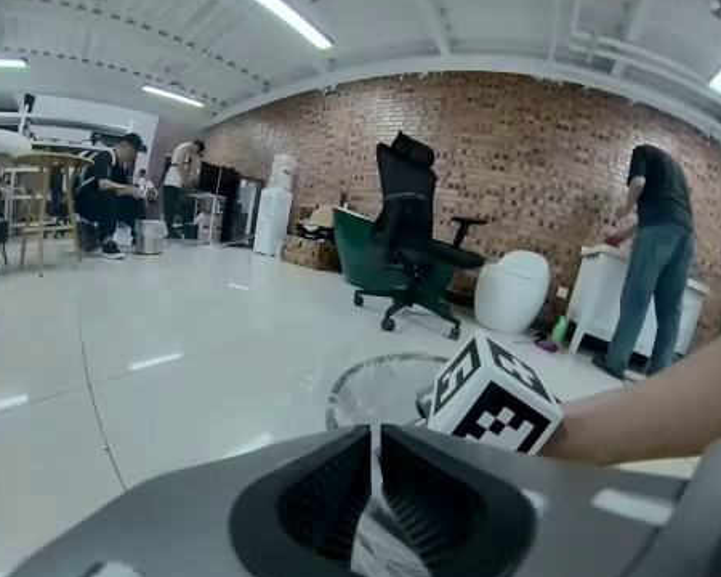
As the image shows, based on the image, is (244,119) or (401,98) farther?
(244,119)

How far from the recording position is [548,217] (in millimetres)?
1726

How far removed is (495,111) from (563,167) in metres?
0.83

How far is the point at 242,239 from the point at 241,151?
1.76m

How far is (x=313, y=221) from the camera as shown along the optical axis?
8.388 ft

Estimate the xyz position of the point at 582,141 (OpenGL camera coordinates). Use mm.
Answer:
(1905, 1366, -1490)

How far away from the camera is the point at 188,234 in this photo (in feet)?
11.86

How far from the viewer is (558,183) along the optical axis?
165.5 centimetres

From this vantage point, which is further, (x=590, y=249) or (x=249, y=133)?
(x=249, y=133)

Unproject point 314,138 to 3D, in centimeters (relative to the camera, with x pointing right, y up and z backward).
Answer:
(-61.8, 197.6, -296.1)

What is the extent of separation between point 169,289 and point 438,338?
4.690ft

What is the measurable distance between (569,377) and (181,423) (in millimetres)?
1475

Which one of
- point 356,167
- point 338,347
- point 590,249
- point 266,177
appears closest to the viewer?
point 338,347

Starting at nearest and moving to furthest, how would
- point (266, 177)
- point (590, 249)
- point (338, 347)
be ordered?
1. point (338, 347)
2. point (590, 249)
3. point (266, 177)

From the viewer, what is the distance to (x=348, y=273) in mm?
2112

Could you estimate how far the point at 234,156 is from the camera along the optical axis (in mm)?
3923

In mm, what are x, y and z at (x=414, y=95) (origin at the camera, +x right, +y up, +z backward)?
(537, 2118, -2255)

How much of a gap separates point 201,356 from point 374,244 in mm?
991

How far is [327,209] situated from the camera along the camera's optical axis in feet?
8.20

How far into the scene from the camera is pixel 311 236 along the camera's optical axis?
255.9 centimetres

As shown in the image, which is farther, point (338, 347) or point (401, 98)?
point (401, 98)

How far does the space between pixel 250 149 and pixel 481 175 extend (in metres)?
3.60

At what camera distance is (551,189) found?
1691 millimetres
